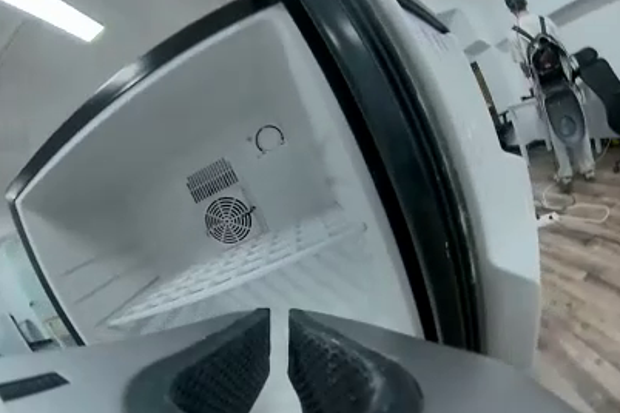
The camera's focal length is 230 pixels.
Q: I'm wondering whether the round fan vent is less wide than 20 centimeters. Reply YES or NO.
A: YES
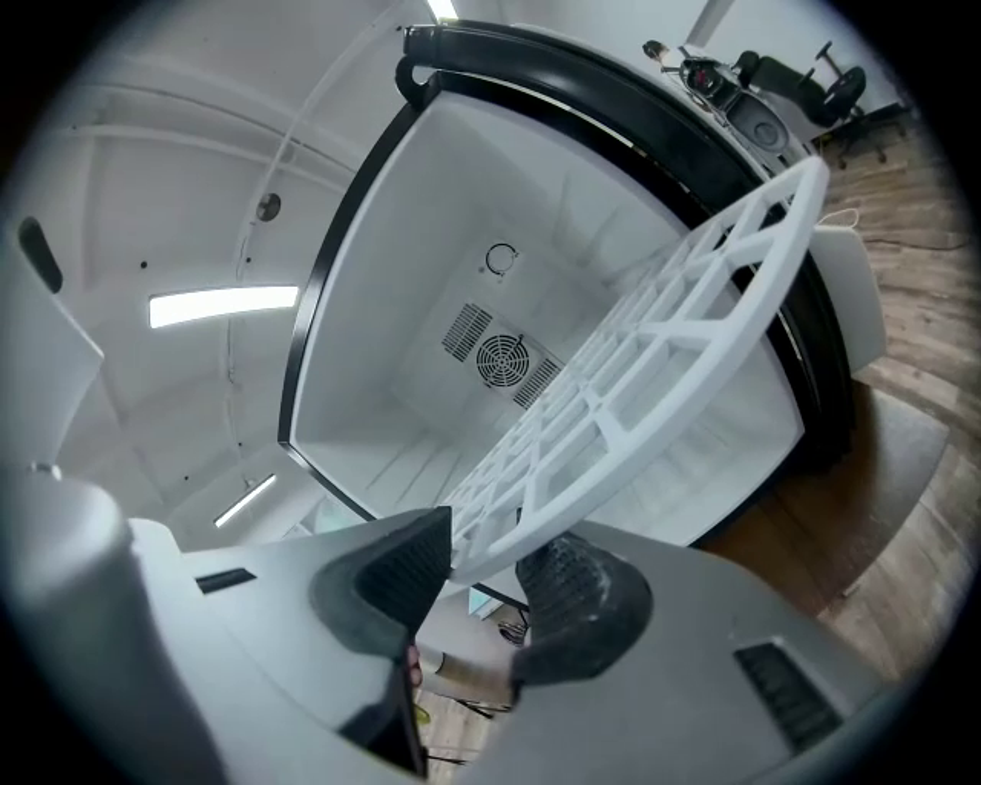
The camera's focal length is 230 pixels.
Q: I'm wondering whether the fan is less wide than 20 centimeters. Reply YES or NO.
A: YES
